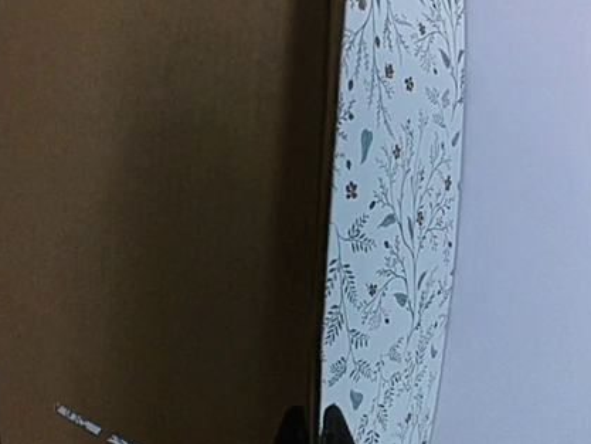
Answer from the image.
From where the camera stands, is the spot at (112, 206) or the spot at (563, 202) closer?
the spot at (112, 206)
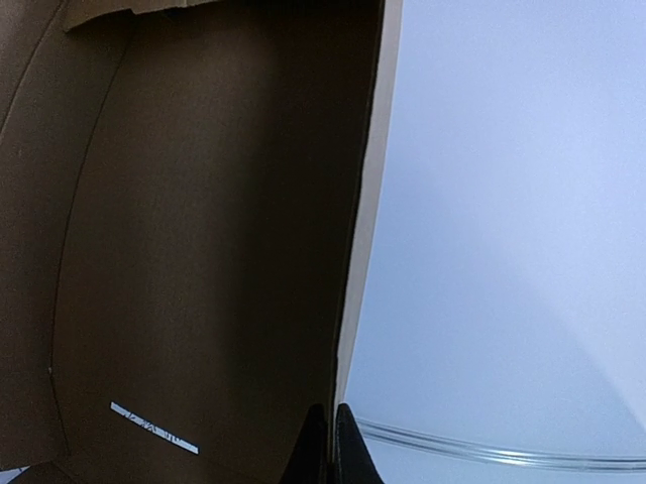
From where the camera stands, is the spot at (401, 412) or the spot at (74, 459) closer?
the spot at (74, 459)
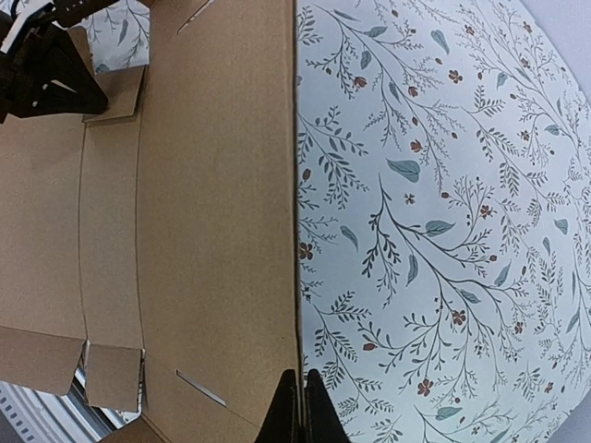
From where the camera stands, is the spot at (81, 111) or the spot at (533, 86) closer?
the spot at (81, 111)
